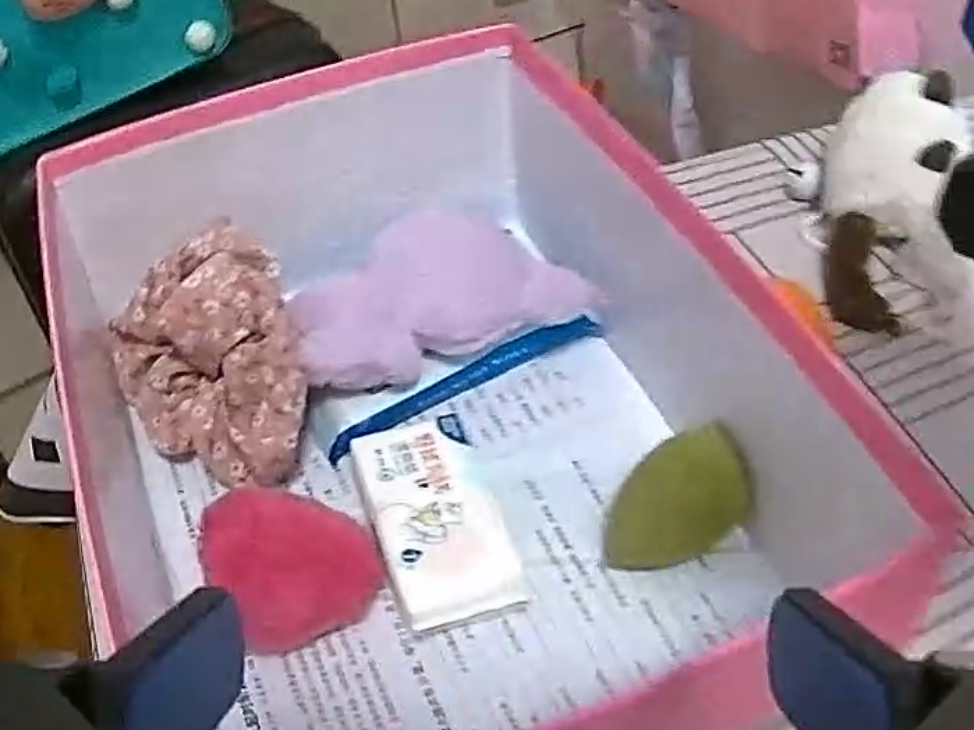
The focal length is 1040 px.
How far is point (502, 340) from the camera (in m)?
0.413
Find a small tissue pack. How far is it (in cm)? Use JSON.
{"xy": [438, 528], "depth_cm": 35.0}
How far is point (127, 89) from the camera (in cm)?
85.3
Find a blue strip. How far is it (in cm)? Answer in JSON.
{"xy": [471, 378], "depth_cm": 41.6}
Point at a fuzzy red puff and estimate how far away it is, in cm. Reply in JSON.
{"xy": [291, 566], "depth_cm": 33.0}
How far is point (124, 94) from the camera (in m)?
0.855
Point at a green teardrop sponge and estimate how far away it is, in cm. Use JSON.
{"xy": [682, 510], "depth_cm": 34.6}
